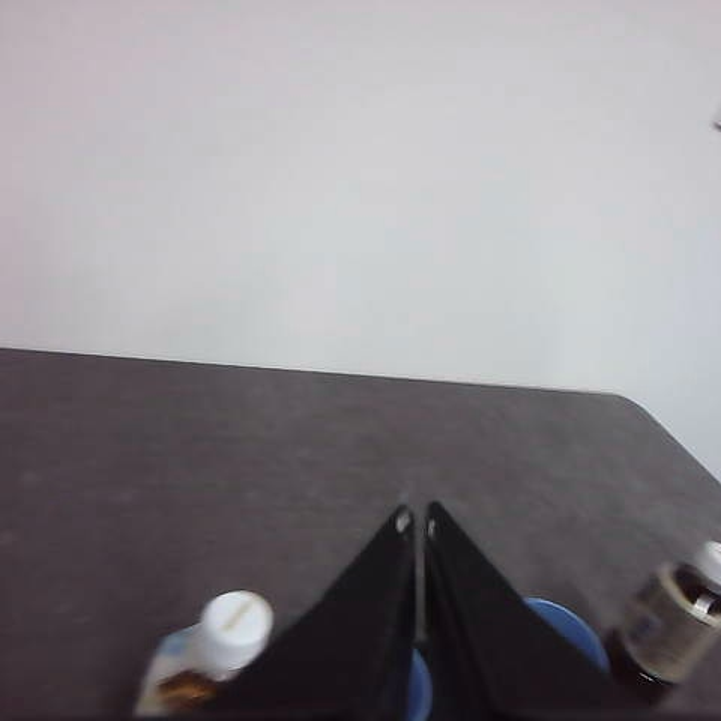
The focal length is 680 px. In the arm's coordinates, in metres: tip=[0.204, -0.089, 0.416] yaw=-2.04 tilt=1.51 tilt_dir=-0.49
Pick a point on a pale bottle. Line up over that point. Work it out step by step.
Pale bottle: pixel (221, 639)
Where the gripper would land: below the image
Gap right in the image ≈ -0.032 m
Gap up in the image ≈ 0.131 m
Image right, in the arm's axes = (cos(yaw), sin(yaw)) = (cos(-2.04), sin(-2.04)) = (-0.452, -0.892)
Image up, in the arm's axes = (-sin(yaw), cos(yaw)) = (0.892, -0.452)
Move = gap right · image right + gap up · image up = -0.032 · (-0.452, -0.892) + 0.131 · (0.892, -0.452) = (0.131, -0.031) m
Goal = tip + move = (0.204, -0.089) + (0.131, -0.031) = (0.335, -0.120) m
Distance to move = √(0.131² + (-0.031)²) = 0.135 m
Lined up before moving (within 0.02 m)? 0.135 ≥ 0.02, so no
